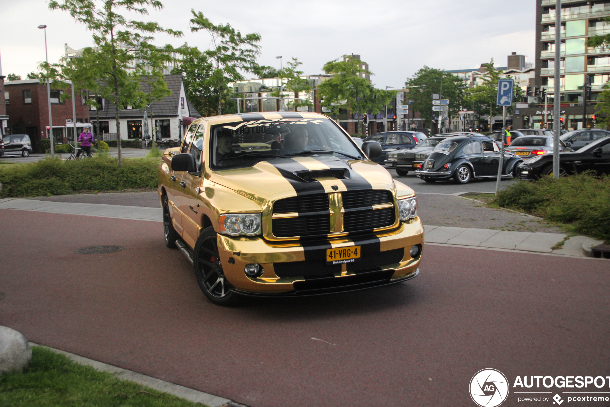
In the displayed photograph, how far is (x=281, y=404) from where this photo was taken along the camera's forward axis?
3422 mm

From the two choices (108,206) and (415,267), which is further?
(108,206)

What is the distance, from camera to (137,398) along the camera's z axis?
133 inches

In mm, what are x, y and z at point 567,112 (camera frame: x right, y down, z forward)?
(37880, -13131, 77086)

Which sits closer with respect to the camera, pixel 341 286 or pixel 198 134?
pixel 341 286

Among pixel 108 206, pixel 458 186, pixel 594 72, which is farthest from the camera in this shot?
pixel 594 72

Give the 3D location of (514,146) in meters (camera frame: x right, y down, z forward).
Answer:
(9.15, -2.47, 23.32)

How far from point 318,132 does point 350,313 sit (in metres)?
2.20

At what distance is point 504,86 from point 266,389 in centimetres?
1216

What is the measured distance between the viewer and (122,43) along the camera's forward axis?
17.7 m

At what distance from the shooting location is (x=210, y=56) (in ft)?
86.4

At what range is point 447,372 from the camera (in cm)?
385

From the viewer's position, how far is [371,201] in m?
5.02

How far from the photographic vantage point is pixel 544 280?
6.24 m

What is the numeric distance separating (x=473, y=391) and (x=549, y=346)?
3.59 feet

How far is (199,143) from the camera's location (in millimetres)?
6336

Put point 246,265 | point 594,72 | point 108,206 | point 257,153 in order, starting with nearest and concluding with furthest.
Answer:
point 246,265 < point 257,153 < point 108,206 < point 594,72

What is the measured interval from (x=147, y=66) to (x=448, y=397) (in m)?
17.2

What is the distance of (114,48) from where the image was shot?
1736 cm

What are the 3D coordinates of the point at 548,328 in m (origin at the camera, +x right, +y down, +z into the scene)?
(2.12, 1.09, 4.66)

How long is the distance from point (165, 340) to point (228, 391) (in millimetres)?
1163

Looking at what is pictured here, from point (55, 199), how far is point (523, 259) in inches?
471

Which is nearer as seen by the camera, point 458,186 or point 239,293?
point 239,293
